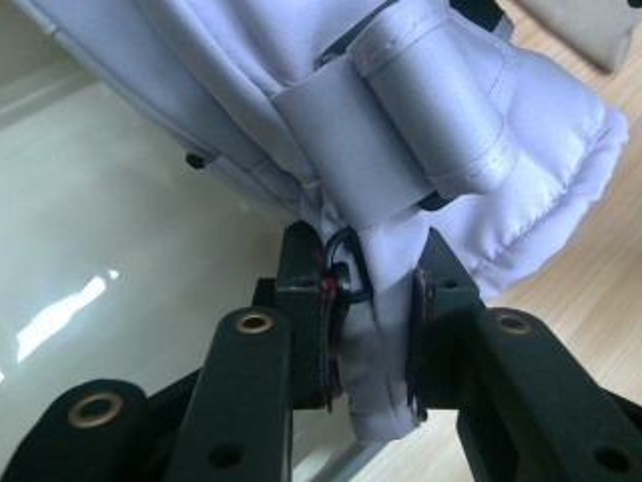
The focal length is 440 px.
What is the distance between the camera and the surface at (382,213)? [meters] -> The depth is 0.08 meters.
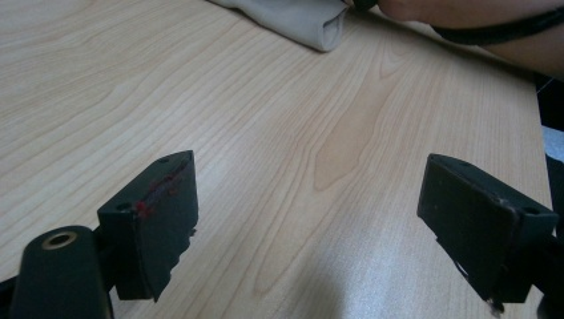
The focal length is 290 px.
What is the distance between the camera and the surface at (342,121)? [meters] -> The depth is 0.19 meters.
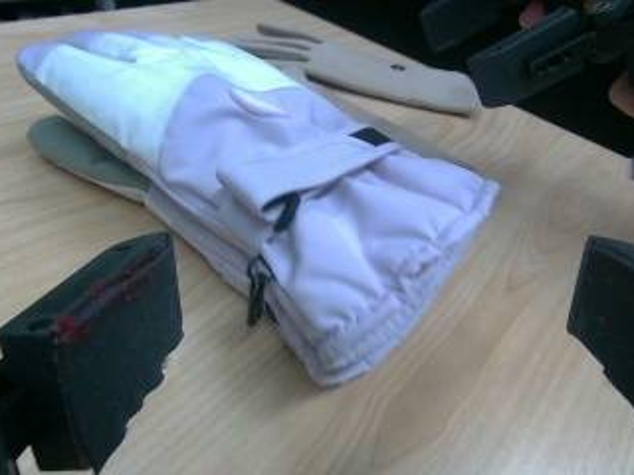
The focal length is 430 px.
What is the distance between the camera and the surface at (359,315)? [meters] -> The depth is 0.15 meters.
